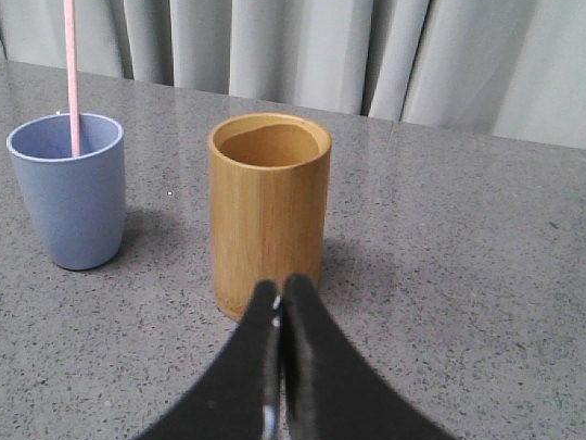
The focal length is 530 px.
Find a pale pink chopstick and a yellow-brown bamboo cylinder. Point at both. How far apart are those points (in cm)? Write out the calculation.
Pale pink chopstick: at (69, 21), depth ≈ 41.5 cm
Yellow-brown bamboo cylinder: at (269, 156), depth ≈ 38.9 cm
Difference across the image ≈ 18.7 cm
Depth difference = 41.5 - 38.9 = 2.6 cm
Straight-line distance = √(difference across the image² + depth difference²) = √(18.7² + 2.6²) = 18.9 cm
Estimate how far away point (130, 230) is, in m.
0.463
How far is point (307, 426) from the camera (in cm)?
6.6
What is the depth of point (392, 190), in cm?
54.5
